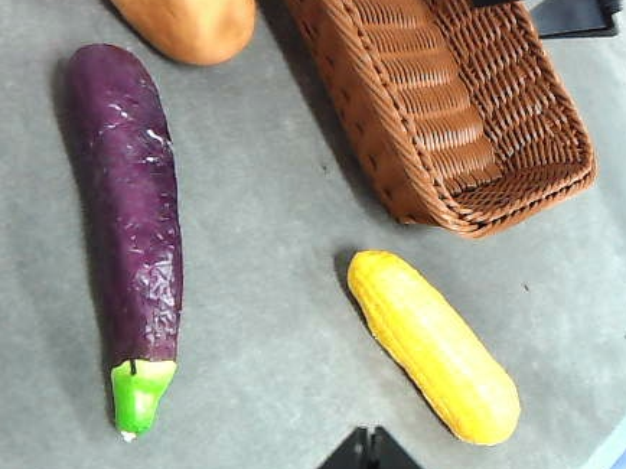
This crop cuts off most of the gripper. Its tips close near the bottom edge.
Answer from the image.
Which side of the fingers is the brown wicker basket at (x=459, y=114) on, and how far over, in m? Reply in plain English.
To line the gripper up with the brown wicker basket, it needs to move 0.066 metres to the right.
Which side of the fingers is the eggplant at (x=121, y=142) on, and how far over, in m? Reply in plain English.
To line the gripper up with the eggplant, it needs to move 0.100 metres to the left.
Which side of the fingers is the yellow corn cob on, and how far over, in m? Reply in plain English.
To line the gripper up with the yellow corn cob, it needs to move 0.024 metres to the right.
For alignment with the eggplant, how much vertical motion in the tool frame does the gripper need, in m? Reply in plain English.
The TCP, moving up or down in the tool frame to center on the eggplant, needs to go 0.045 metres up.
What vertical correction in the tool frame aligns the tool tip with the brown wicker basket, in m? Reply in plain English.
The gripper's vertical error to the brown wicker basket, expressed in its own frame, is 0.042 metres up.
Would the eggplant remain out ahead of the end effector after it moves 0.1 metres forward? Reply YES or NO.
YES
